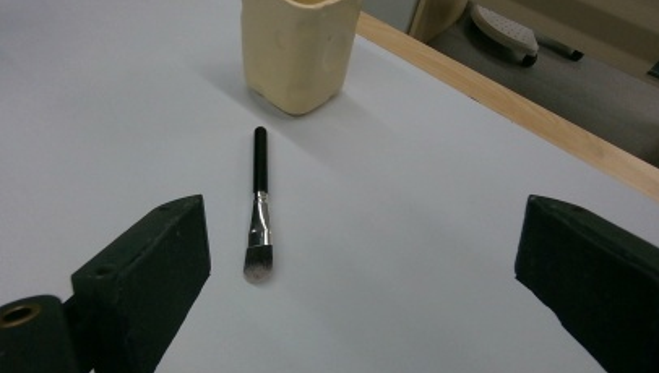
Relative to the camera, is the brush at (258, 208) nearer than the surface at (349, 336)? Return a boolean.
False

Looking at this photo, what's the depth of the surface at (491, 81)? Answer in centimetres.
47.0 centimetres.

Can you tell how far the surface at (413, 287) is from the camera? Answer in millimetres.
247 millimetres.

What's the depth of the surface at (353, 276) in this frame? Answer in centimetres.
24.6 centimetres.

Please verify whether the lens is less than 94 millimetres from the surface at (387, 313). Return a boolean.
False

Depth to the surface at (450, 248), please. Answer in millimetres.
271 millimetres.

